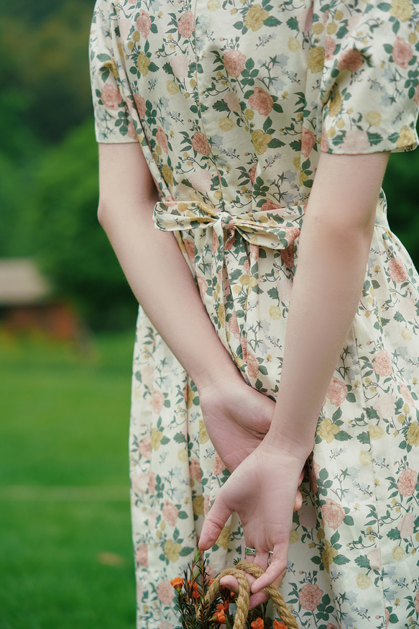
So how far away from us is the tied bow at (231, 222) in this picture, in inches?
48.8 inches
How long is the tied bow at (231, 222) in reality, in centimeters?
18.0 centimeters
